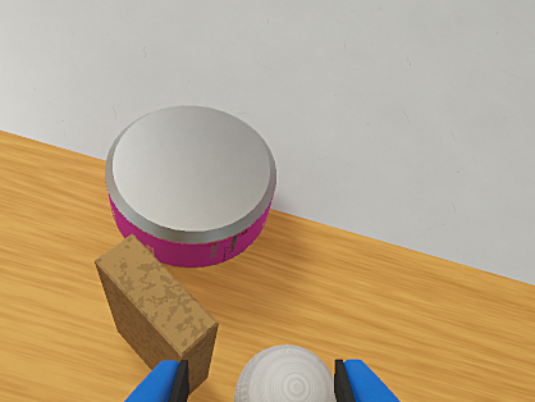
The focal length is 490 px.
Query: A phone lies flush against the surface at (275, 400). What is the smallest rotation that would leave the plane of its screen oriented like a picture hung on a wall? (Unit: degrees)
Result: 65
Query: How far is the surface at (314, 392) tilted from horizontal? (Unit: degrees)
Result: 20
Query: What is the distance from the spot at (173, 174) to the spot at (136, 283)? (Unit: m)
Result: 0.086
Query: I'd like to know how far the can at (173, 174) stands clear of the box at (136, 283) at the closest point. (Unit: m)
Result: 0.024
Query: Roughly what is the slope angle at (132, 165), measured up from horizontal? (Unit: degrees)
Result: 0
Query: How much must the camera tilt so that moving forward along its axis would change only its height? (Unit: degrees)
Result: 34
